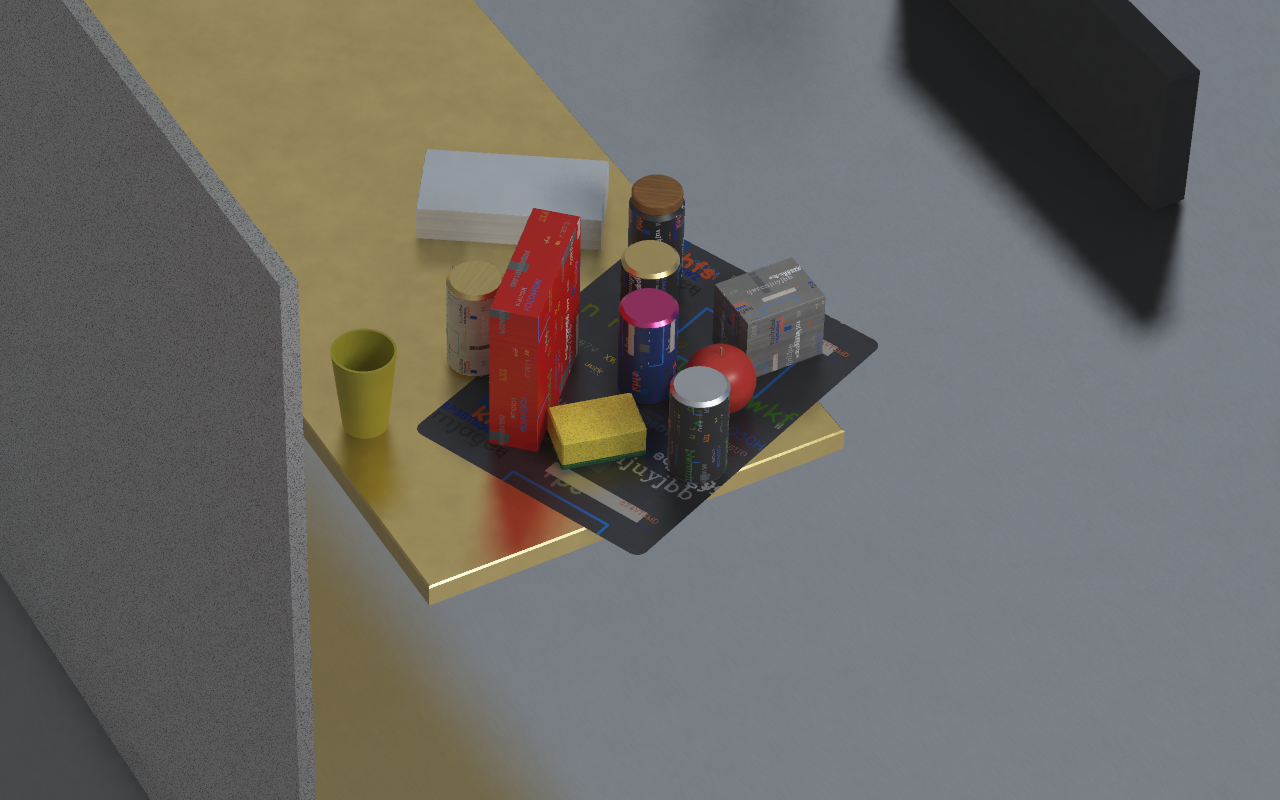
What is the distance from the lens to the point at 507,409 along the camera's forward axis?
17.847 feet

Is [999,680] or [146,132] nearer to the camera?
[146,132]

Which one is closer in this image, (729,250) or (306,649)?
(306,649)

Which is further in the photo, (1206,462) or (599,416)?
(1206,462)

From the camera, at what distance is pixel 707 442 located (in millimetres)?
5395

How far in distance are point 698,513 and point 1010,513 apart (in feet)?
1.312

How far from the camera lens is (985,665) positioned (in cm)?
614.5

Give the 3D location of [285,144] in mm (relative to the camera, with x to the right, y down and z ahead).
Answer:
(-419, -302, 5852)

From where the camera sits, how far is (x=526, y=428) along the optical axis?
17.886ft

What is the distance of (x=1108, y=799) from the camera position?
5.984 metres

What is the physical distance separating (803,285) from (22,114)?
89.0cm

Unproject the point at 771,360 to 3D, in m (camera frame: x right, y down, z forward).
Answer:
(0.148, -0.044, 5.564)

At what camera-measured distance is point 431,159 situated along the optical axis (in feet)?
18.914

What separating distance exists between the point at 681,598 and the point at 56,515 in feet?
2.683

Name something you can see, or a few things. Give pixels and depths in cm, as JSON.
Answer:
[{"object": "box", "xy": [507, 195], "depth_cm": 572.1}]

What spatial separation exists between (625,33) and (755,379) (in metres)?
1.634

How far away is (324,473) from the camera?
6.373m

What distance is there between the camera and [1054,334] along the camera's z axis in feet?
21.650
